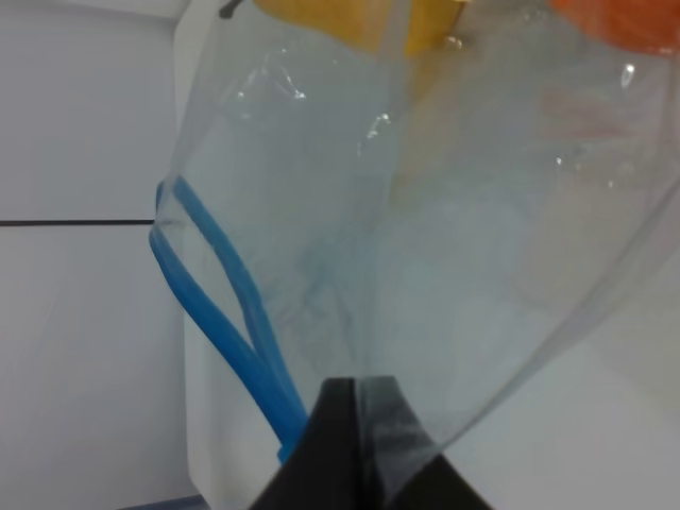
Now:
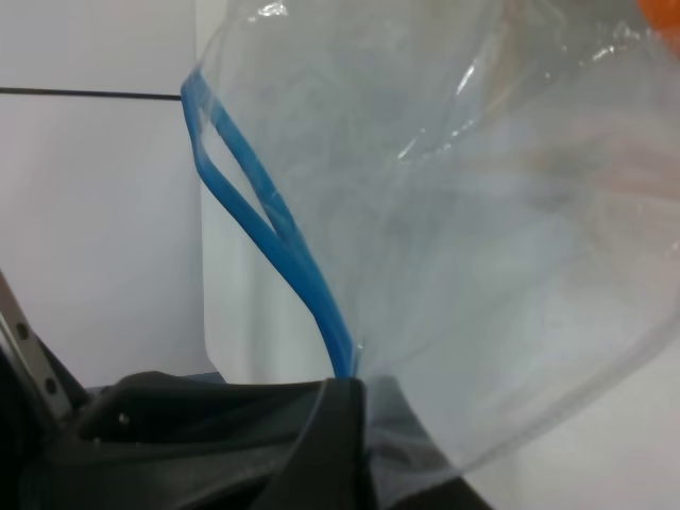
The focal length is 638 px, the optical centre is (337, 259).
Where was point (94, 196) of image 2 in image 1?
[74, 321]
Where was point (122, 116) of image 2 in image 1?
[103, 242]
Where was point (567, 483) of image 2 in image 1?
out of view
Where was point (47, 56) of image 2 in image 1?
[31, 191]
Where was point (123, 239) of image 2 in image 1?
[104, 362]
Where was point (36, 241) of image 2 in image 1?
[16, 370]
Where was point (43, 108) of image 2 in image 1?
[25, 240]
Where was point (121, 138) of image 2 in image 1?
[102, 263]
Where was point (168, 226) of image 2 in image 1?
[148, 346]
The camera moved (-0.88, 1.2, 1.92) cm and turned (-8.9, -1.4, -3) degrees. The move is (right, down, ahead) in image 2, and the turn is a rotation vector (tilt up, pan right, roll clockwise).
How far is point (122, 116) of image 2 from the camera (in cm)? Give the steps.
In image 1: (103, 242)
Lens distortion: small
With the camera's turn undone = (103, 242) rotated by (8.9, 1.4, 3) degrees = (120, 130)
Disparity in y = 130 - 116 = 14 px
Pixels from centre = 130 - 259 = -129 px
Depth = (focal length · move down - pixels from centre · move ahead) / disparity = (638 · 1.2 - (-129) · 1.92) / 14 = (765.6 - (-247.68)) / 14 = 1013.28 / 14 = 72.4 cm
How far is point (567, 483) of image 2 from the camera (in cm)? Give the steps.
In image 1: out of view, so can't triangulate
Depth ≈ 25.7 cm
